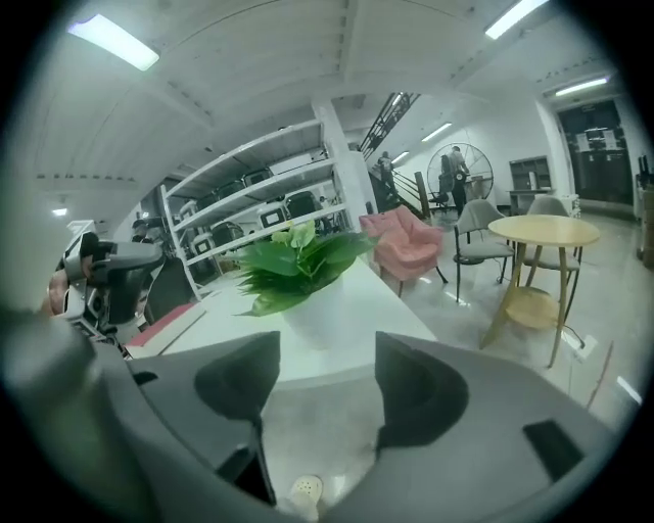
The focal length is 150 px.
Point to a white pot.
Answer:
(312,314)

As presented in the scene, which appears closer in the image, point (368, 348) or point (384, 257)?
point (368, 348)

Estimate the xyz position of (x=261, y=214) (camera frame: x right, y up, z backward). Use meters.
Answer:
(-0.641, 0.448, -1.426)

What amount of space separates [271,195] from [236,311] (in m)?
1.63

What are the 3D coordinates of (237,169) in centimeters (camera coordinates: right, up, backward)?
(-102.7, 105.2, -149.8)

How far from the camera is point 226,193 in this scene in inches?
52.97

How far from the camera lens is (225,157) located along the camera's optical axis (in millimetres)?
1154

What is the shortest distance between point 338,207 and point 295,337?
1237 millimetres

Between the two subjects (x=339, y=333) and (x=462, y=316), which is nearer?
(x=339, y=333)

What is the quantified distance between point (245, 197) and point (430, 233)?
72.52 inches

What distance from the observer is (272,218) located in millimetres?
1446

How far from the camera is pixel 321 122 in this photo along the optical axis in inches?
43.65

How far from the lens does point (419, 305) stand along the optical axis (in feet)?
4.01

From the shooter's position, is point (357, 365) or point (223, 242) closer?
point (357, 365)

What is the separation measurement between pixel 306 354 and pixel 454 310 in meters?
1.36

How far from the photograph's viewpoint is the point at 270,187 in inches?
54.68

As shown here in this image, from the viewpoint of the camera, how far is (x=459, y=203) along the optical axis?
113.66 inches

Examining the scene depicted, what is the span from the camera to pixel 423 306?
118.5cm
